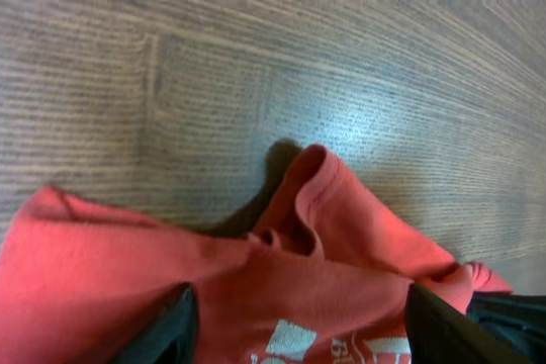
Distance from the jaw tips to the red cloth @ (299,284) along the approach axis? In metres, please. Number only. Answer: 0.010
